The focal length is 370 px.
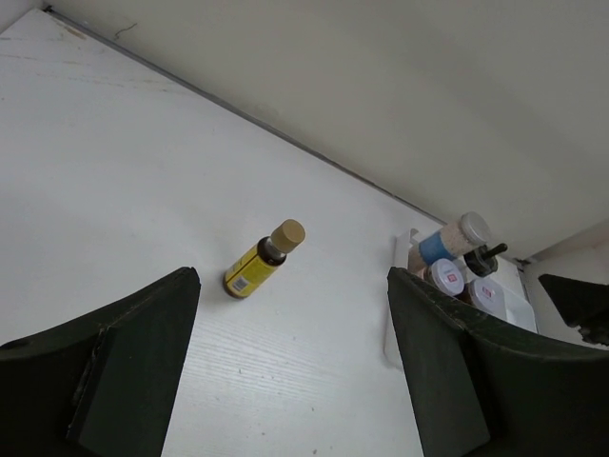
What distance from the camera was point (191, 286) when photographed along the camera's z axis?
0.451 ft

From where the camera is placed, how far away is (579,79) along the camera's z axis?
1.881 ft

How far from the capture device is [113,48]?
0.58m

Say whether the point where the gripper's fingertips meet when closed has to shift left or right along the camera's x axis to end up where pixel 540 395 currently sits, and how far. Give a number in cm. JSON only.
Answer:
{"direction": "right", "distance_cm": 4.2}

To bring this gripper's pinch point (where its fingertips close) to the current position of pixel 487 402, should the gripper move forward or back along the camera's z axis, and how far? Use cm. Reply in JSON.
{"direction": "back", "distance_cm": 7.7}

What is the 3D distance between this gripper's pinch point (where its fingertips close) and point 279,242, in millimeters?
236

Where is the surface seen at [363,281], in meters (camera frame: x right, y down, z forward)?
(0.093, 0.078, 0.619)

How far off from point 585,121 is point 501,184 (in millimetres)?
177

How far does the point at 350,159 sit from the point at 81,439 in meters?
0.71

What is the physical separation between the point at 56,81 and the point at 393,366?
62.2cm

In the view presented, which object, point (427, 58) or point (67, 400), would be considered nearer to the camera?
point (67, 400)

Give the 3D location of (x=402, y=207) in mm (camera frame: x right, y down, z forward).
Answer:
(201, -57, 787)

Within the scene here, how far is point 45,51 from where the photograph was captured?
506 mm

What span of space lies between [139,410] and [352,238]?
0.57m

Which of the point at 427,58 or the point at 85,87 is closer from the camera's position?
the point at 85,87

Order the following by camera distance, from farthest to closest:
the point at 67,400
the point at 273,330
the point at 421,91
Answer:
the point at 421,91
the point at 273,330
the point at 67,400

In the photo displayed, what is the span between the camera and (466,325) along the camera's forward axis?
0.288 ft

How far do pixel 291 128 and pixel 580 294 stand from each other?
1.686 feet

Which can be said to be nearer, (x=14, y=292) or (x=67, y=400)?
(x=67, y=400)

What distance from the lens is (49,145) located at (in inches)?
17.47

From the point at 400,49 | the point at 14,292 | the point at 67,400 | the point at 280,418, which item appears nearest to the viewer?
the point at 67,400

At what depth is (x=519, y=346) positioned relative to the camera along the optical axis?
71 mm

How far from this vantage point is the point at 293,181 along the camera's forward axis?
0.64 metres

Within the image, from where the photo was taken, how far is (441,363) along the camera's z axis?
9.6 centimetres

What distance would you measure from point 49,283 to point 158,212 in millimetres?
148

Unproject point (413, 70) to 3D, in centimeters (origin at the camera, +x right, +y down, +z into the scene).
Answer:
(16.8, -25.7, 58.3)

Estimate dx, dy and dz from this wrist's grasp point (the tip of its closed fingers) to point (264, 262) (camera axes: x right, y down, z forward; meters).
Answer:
(-0.041, 0.015, 0.260)
